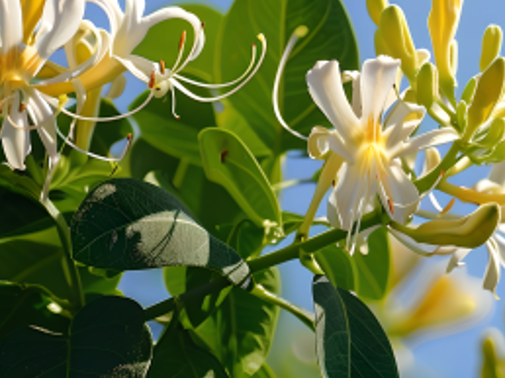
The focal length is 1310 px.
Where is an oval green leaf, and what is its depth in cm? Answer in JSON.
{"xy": [276, 22], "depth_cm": 25.4}
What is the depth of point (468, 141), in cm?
22.5
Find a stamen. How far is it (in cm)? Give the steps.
Position in the image: (280, 73)
Edges: (282, 126), (296, 28)
Apparent size = √((296 - 282)² + (126 - 28)²) = 99 px
Actual size ≈ 1.7 cm
Depth = focal length · actual size / apparent size = 1310 · 1.7 / 99 = 22.5 cm
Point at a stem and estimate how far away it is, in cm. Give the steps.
Position in the image: (67, 253)
Edges: (49, 200), (81, 306)
Apparent size = √((81 - 49)² + (306 - 200)²) = 111 px
Actual size ≈ 2.0 cm
Depth = focal length · actual size / apparent size = 1310 · 2.0 / 111 = 23.6 cm
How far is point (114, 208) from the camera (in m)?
0.204
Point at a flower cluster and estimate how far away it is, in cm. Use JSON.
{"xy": [478, 132], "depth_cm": 22.9}
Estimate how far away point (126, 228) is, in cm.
20.3
